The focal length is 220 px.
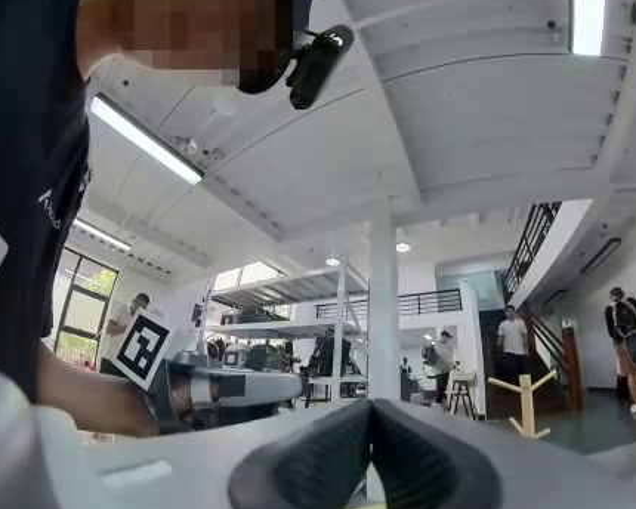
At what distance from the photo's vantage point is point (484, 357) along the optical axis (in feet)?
9.13

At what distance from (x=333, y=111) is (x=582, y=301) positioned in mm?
6158

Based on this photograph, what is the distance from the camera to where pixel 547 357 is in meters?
3.46

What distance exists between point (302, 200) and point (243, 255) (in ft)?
5.68

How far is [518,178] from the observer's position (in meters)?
1.81

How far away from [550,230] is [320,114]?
3.99m

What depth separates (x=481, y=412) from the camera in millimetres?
2384

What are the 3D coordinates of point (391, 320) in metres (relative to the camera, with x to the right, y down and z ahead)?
(0.672, 0.614, 1.946)

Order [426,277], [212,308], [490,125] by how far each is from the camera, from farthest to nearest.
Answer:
[426,277]
[212,308]
[490,125]

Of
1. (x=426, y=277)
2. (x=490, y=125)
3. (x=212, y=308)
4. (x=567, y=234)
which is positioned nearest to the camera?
(x=490, y=125)

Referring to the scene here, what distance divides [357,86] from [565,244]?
361.9cm

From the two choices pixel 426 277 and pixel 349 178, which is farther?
pixel 426 277

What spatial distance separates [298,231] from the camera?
131.14 inches

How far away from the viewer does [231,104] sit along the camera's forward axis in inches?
61.35

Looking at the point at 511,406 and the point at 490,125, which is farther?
the point at 511,406

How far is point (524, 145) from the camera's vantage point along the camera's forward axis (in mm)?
1524

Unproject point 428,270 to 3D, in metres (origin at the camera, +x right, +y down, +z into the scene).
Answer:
(4.341, 0.546, 8.142)

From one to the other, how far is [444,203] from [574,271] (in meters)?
4.24

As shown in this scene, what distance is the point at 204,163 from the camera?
2.54m

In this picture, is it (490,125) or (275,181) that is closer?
(490,125)

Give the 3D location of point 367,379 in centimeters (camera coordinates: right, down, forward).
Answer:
(42.2, 115.9, 183.8)

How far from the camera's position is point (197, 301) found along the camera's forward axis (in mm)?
6322

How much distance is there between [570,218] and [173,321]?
8.69 m
